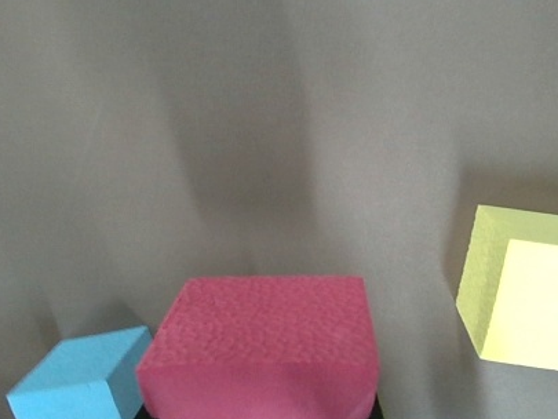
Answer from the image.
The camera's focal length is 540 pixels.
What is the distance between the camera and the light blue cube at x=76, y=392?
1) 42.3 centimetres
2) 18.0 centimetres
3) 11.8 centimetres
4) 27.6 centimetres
4)
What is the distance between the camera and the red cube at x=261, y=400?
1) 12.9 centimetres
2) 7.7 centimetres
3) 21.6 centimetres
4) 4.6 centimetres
1)
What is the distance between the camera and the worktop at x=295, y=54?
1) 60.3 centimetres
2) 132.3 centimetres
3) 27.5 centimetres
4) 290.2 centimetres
3)
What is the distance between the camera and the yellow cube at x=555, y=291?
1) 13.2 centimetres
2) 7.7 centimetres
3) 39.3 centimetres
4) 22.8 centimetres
4)
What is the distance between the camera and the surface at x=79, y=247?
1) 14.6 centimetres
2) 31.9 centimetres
2)
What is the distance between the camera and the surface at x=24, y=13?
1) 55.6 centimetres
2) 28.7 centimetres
2)
